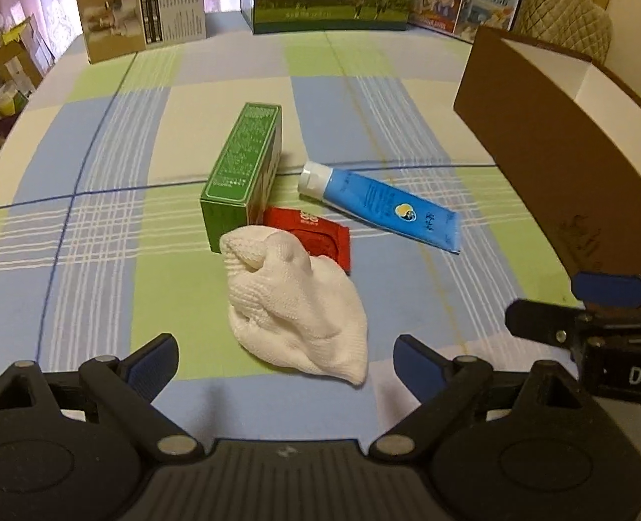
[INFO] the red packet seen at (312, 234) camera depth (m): 0.25
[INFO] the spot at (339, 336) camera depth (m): 0.20
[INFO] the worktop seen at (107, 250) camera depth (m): 0.24
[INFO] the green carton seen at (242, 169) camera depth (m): 0.23
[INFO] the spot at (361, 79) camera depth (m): 0.42
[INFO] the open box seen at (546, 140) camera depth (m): 0.28
